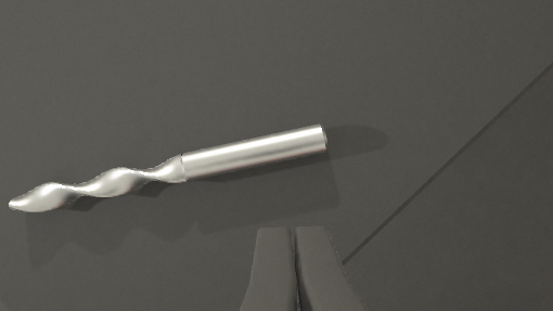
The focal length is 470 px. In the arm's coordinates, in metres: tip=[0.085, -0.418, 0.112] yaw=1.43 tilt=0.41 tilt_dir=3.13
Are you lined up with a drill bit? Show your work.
Drill bit: at (181, 168)
Where the gripper would land: (291, 228)
Error right in the picture ≈ -0.041 m
Error up in the picture ≈ 0.025 m
Picture right, in the arm's axes = (cos(yaw), sin(yaw)) = (cos(1.43), sin(1.43)) = (0.140, 0.990)
Picture up, in the arm's axes = (-sin(yaw), cos(yaw)) = (-0.990, 0.140)
Move = error right × picture right + error up × picture up = -0.041 × (0.140, 0.990) + 0.025 × (-0.990, 0.140) = (-0.030, -0.037) m
Target = tip + move = (0.085, -0.418) + (-0.030, -0.037) = (0.055, -0.455) m
Distance to move = √((-0.030)² + (-0.037)²) = 0.048 m
Lined up (within 0.02 m)? 0.048 ≥ 0.02, so no
